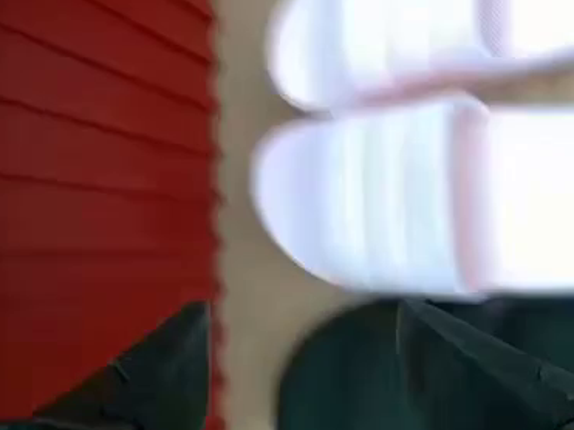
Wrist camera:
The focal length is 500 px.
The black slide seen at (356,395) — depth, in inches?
9.8 inches
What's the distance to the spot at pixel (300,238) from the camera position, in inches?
11.1 inches
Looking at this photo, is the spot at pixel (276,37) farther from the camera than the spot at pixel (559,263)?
yes
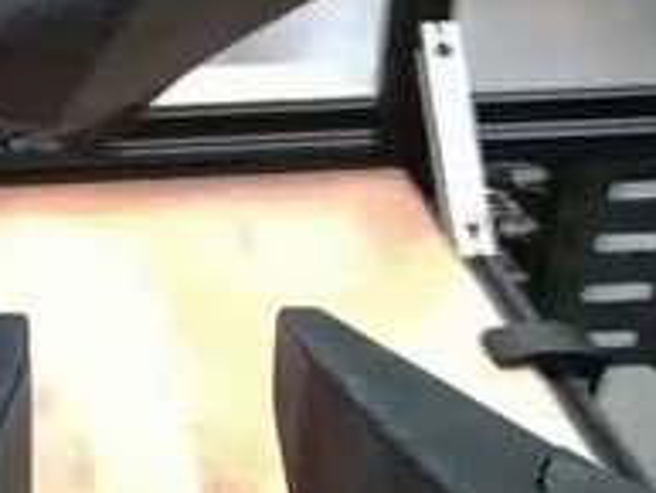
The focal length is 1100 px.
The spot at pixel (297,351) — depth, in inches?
4.0 inches
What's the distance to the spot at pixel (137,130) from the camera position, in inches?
29.5 inches
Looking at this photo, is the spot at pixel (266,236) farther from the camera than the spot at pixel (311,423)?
yes
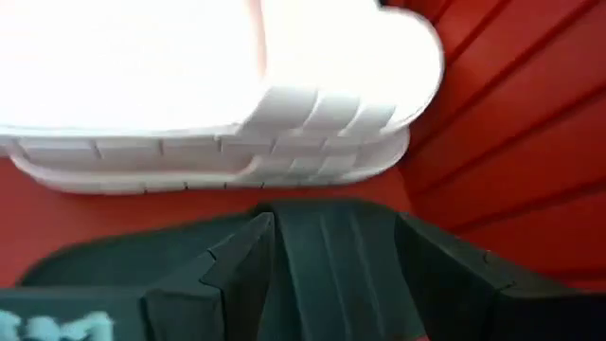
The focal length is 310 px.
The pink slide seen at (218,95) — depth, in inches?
5.5 inches
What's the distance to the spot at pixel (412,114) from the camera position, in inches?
6.5 inches
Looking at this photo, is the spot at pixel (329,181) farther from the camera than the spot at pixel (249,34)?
yes
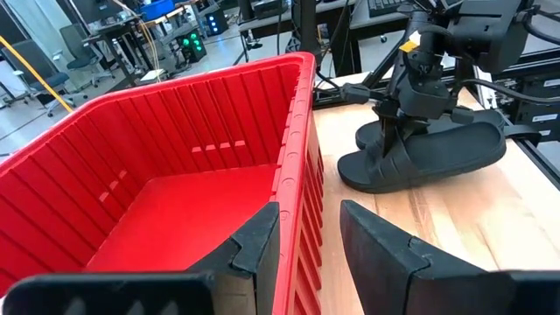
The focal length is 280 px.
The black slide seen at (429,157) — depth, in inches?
15.9 inches
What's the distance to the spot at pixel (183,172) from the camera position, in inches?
23.7 inches
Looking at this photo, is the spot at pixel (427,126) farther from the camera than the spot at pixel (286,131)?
yes
